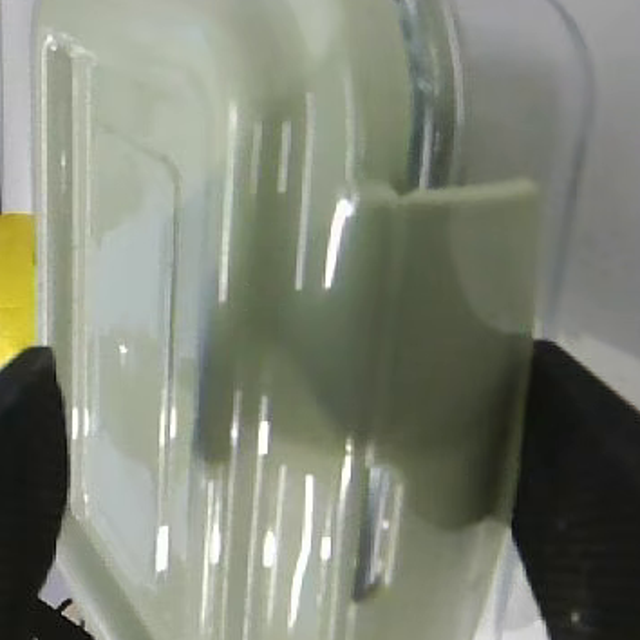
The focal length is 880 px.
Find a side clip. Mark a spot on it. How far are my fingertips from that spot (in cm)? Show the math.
Where the fingertips would meet: pixel (283, 405), depth ≈ 12.1 cm
Side clip: pixel (432, 342), depth ≈ 9.6 cm
Forward = object depth - fingertip depth = 9.6 - 12.1 = -2.5 cm
Right of the fingertips ≈ 1.6 cm
Down from the fingertips ≈ -1.2 cm
Distance = √(forward² + right² + down²) = √((-2.5)² + 1.6² + (-1.2)²) = 3.2 cm
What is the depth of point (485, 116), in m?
0.151
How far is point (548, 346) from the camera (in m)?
0.115
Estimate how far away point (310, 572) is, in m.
0.102
